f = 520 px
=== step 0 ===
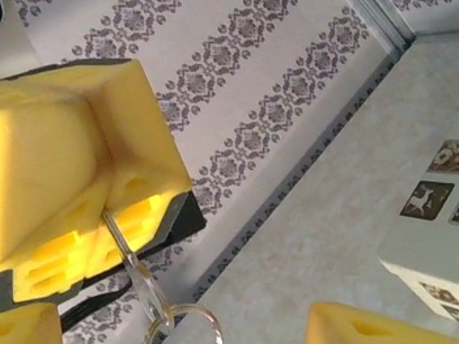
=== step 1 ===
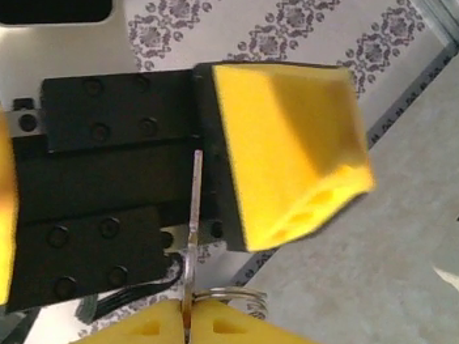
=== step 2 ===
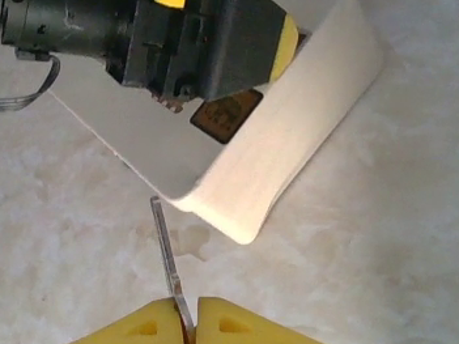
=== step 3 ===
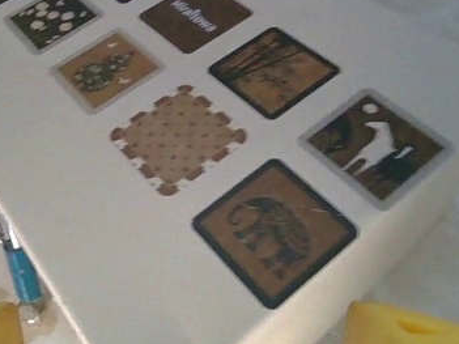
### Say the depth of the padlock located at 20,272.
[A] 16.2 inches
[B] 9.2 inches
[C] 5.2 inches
B

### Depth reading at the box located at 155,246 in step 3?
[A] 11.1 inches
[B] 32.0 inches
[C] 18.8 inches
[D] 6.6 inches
D

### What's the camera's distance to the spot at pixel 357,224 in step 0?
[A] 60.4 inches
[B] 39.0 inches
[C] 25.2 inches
C

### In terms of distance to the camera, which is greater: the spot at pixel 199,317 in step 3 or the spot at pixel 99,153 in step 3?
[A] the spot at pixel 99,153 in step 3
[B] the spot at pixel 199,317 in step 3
A

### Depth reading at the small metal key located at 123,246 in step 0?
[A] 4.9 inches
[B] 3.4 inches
A

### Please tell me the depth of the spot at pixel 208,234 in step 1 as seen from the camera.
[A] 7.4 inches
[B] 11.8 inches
A

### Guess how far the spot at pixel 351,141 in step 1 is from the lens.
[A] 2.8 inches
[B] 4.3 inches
B

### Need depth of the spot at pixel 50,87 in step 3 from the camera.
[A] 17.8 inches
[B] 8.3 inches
B

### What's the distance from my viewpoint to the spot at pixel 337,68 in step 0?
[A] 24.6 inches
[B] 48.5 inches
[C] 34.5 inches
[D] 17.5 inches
C

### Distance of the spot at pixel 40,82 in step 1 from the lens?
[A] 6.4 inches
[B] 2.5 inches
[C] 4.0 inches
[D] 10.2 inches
A

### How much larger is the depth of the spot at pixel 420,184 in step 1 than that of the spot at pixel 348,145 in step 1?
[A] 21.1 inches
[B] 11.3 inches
A

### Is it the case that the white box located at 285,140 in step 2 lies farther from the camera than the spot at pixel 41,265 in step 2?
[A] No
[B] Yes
A

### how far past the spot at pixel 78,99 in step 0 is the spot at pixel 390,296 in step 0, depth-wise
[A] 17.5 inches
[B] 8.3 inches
A

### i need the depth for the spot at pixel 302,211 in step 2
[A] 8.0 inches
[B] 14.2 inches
B

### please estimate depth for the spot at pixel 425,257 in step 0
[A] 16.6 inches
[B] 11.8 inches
A

